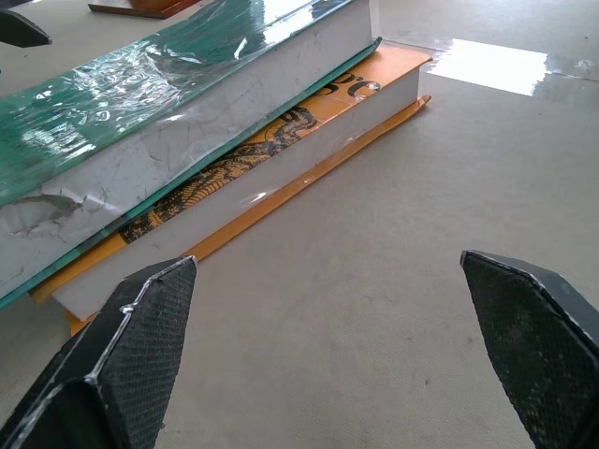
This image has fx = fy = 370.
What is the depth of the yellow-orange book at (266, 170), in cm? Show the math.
Actual span ~ 22.8 cm
Endpoints: (67, 309), (428, 58)
Apparent span = sqrt((428 - 67)**2 + (309 - 58)**2) = 440 px
Distance = focal length * actual span / apparent span = 370 * 22.8 / 440 = 19.2 cm
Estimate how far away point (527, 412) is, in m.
0.07
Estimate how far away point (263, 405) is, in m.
0.13
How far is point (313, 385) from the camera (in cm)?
13.0
